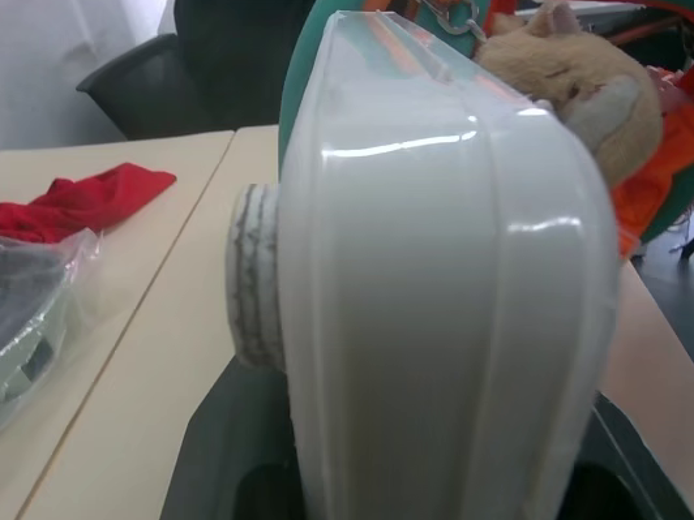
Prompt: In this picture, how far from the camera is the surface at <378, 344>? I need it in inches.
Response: 2.4

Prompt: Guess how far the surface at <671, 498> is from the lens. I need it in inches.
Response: 2.4

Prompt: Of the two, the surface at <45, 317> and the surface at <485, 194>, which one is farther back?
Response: surface at <45, 317>

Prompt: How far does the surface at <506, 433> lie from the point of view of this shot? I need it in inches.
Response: 2.6

